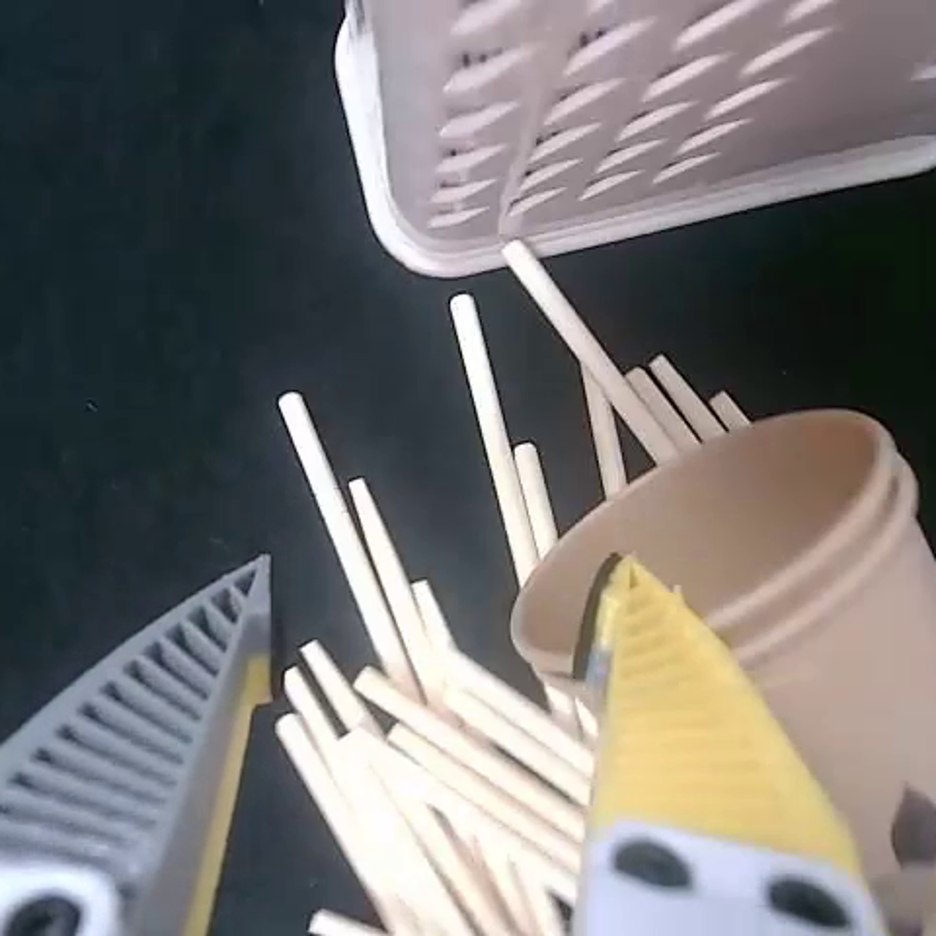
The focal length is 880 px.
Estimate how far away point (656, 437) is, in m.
0.206
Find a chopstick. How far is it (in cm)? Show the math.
Position in the image: (350, 539)
Opposite edges: (287, 392), (395, 664)
Size in pixels = sqrt((395 - 287)^2 + (664 - 392)^2) = 293 px
True size: about 7.0 cm
Distance from the camera = focal length * true size / size in pixels = 880 * 7.0 / 293 = 21.0 cm
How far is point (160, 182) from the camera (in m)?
0.216
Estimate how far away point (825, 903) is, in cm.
7.4
